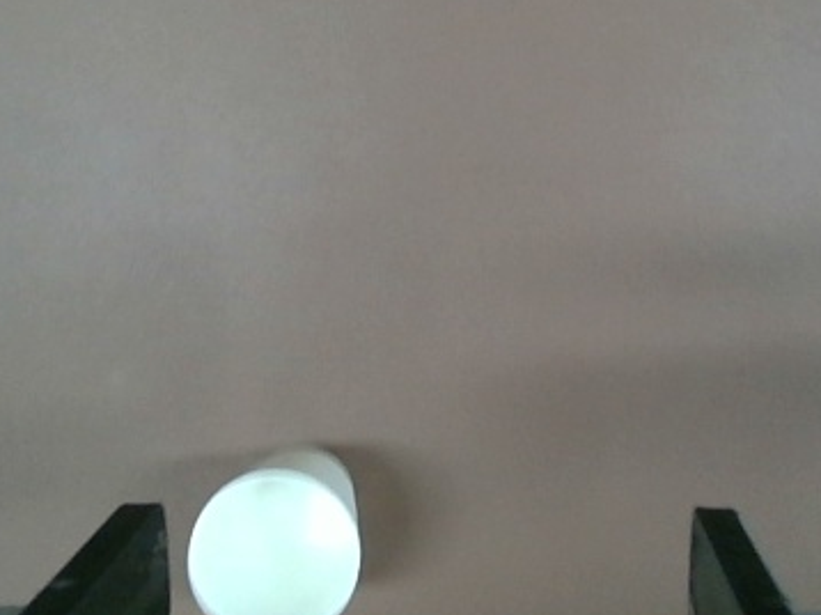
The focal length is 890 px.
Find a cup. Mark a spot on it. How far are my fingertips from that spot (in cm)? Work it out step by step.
Where the fingertips would meet: at (428, 555), depth ≈ 16.4 cm
Cup: at (276, 540), depth ≈ 39.8 cm
Forward = object depth - fingertip depth = 39.8 - 16.4 = 23.4 cm
Right of the fingertips ≈ -8.3 cm
Down from the fingertips ≈ 8.2 cm
Straight-line distance = √(forward² + right² + down²) = √(23.4² + (-8.3)² + 8.2²) = 26.1 cm
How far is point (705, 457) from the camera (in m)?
0.49
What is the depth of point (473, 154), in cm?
48.5
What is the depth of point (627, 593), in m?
0.49
